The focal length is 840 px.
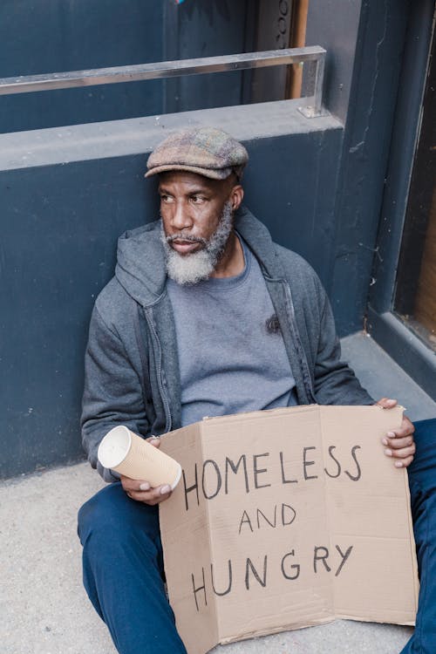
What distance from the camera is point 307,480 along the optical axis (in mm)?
2506

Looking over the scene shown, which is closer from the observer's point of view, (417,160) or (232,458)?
(232,458)

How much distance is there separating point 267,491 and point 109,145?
1.27 meters

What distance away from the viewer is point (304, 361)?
290cm

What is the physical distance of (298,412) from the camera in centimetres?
250

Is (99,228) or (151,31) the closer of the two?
(99,228)

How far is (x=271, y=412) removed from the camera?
2473 millimetres

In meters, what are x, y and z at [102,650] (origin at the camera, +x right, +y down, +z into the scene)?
(-0.36, 1.01, 2.62)

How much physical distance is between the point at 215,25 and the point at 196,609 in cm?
369

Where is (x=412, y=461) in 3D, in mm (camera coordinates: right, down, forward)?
(619, 430, 2686)

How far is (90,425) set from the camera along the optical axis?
280cm

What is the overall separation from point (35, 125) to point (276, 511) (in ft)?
10.7

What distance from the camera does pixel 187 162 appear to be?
2590 mm

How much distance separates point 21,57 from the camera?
4848 mm

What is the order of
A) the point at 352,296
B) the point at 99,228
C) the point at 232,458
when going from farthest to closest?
the point at 352,296, the point at 99,228, the point at 232,458

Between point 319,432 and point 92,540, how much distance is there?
75 cm

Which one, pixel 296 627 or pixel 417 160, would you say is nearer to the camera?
pixel 296 627

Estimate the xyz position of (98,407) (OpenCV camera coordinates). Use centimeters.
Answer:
(-39, 27, 276)

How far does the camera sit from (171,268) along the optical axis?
8.85 ft

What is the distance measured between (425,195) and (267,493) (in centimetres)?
154

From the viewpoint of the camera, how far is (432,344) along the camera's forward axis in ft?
11.5

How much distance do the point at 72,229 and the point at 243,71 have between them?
2.79 m

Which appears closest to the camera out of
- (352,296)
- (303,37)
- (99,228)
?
(99,228)
